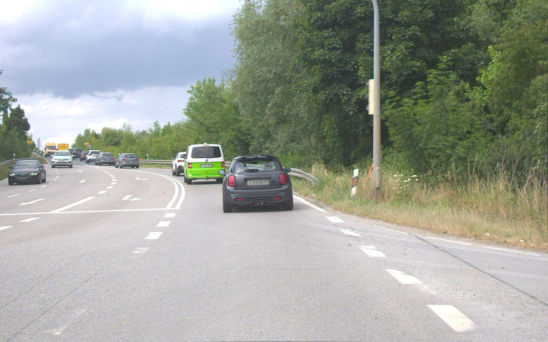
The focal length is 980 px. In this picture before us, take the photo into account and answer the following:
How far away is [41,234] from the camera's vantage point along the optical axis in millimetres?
18589

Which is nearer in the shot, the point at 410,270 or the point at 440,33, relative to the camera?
the point at 410,270

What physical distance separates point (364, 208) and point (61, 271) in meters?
10.3

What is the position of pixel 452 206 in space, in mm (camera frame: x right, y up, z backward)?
(4118, -877, -22282)

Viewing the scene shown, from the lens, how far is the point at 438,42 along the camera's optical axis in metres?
36.9

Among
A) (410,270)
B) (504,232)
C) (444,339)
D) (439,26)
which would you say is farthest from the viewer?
(439,26)

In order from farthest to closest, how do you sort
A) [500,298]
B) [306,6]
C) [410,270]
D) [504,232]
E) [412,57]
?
[306,6] → [412,57] → [504,232] → [410,270] → [500,298]

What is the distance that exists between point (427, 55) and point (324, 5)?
5.06 m

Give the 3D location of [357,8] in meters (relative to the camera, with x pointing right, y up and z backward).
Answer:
(3.14, 5.80, -35.90)

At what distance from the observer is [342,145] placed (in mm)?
45396

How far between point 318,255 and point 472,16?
23512 mm

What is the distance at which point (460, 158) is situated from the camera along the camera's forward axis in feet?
77.9

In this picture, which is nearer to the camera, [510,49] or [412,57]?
[510,49]

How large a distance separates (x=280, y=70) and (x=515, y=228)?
3008cm

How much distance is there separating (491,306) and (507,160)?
13.6 metres

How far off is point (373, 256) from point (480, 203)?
802 centimetres

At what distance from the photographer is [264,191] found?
76.2 ft

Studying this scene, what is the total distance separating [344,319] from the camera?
9037 millimetres

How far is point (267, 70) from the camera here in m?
46.4

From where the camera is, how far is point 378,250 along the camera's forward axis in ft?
49.6

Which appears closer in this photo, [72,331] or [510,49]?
[72,331]

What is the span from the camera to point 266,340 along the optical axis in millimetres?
8058

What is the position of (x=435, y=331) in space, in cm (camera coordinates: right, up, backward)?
(139, -140, -837)
